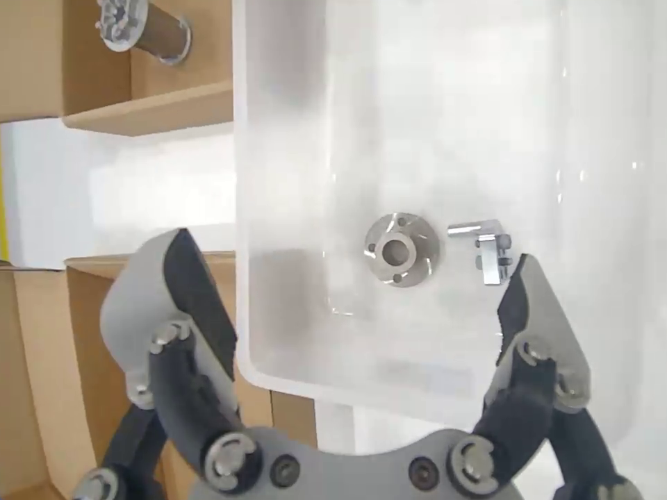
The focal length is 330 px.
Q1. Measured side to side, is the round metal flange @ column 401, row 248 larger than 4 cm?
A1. Yes

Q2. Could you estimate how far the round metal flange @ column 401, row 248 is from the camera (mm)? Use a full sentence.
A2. The depth of the round metal flange @ column 401, row 248 is 233 mm.

